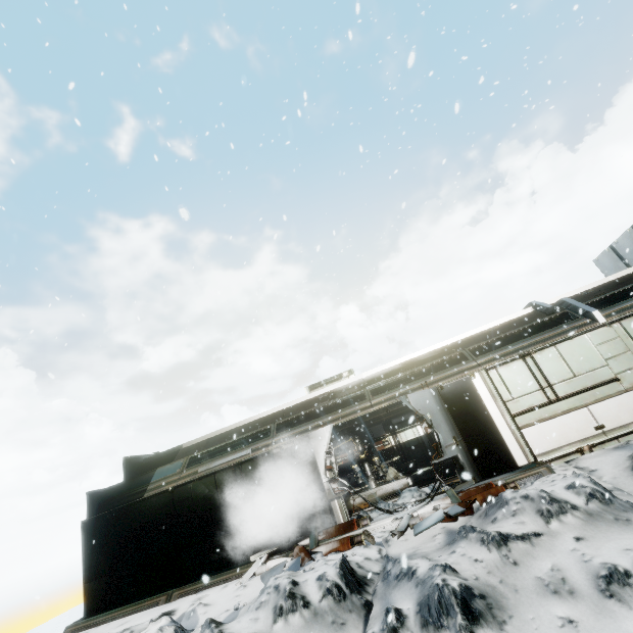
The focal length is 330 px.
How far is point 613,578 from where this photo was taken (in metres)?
4.25

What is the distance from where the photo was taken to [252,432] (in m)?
12.0

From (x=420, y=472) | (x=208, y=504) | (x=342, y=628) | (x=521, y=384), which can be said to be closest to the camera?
(x=342, y=628)

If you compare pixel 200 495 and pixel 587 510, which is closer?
pixel 587 510

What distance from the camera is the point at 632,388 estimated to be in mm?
8785

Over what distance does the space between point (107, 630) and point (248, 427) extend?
22.2ft

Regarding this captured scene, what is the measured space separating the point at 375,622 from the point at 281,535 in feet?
17.2

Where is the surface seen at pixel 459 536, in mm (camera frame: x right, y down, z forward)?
(2559, 3950, 5821)

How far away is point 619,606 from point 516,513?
188cm

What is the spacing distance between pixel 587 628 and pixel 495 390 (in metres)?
6.26

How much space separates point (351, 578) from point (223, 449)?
1173cm

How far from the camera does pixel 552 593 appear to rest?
4.43m

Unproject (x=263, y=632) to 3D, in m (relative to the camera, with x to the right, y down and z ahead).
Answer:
(-0.87, 5.23, 5.34)

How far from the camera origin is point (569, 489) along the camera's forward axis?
599 cm

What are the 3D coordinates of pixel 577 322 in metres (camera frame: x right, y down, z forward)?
(8.08, 0.21, 10.18)

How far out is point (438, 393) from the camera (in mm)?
9891

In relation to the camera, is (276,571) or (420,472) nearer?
(276,571)

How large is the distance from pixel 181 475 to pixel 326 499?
551 centimetres

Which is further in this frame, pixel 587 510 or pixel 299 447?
pixel 299 447

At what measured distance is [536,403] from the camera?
30.1 ft

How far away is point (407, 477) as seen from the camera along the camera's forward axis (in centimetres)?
1507

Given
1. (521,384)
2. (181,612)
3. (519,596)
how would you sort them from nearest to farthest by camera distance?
(519,596)
(181,612)
(521,384)

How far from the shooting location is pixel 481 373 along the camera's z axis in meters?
9.92
